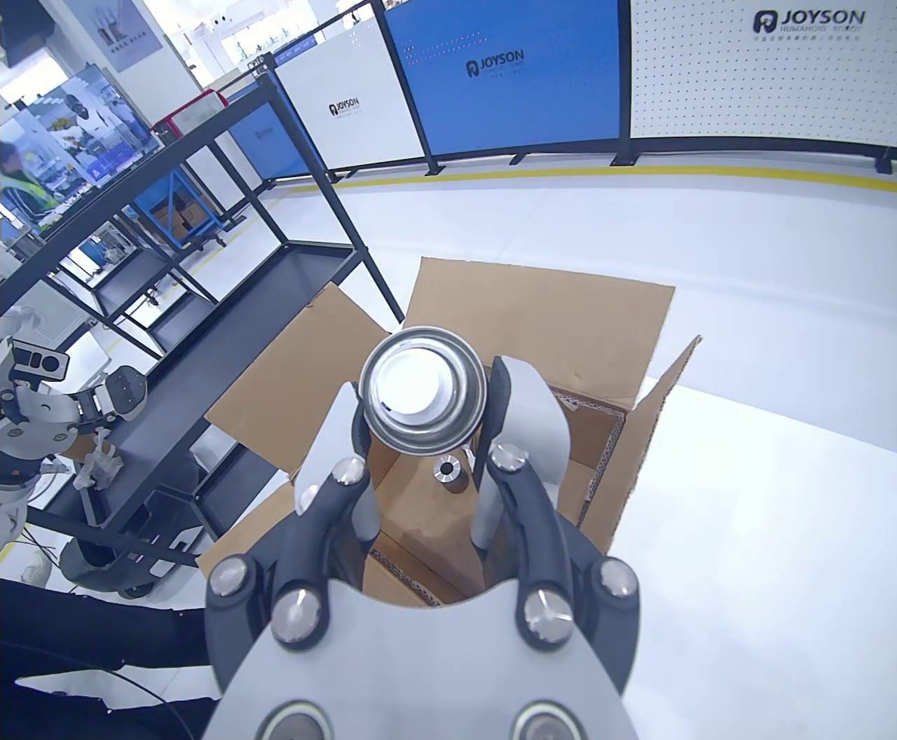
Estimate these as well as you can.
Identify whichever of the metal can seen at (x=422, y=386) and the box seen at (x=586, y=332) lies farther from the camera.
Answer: box
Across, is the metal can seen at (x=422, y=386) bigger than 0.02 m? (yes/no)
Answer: yes
